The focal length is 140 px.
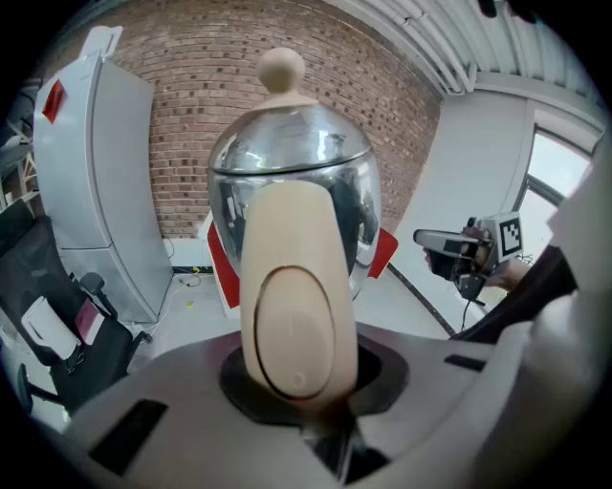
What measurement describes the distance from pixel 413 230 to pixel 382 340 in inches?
81.67

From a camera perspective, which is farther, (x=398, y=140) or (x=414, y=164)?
(x=414, y=164)

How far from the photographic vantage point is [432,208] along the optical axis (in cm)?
139.8

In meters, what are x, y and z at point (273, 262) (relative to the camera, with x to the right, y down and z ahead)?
(-0.016, 0.008, 0.068)

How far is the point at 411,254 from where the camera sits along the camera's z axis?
5.398 ft

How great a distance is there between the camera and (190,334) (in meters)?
0.720

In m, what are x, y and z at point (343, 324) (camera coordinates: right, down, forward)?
(0.017, 0.039, 0.064)

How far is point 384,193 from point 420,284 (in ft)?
3.924

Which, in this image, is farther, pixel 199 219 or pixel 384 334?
pixel 199 219

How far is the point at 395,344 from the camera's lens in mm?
62

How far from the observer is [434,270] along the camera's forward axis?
224 millimetres

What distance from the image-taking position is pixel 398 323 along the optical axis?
46.17 inches

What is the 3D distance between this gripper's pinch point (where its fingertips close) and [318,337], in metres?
0.053

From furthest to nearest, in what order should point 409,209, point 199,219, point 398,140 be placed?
point 409,209, point 398,140, point 199,219

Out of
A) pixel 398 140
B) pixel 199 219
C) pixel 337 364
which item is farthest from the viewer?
pixel 398 140

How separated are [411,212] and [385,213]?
430mm

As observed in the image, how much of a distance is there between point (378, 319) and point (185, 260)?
184.3cm

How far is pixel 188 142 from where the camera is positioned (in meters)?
0.671

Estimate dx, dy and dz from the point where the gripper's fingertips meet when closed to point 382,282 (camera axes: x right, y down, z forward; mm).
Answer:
(912, 406, 1514)

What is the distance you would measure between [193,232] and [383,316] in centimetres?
187.2

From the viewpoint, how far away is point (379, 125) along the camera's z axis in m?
0.997

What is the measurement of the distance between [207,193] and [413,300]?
2349 millimetres

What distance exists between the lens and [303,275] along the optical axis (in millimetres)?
66

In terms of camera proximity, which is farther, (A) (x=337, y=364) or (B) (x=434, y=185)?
(B) (x=434, y=185)

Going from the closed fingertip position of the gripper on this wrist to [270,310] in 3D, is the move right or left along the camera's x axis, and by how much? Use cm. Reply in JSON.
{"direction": "left", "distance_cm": 2.5}

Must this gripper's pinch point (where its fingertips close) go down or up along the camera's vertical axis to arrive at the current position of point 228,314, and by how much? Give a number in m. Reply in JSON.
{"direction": "down", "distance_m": 0.427}

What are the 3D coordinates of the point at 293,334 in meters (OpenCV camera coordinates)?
(-0.007, 0.040, 0.058)
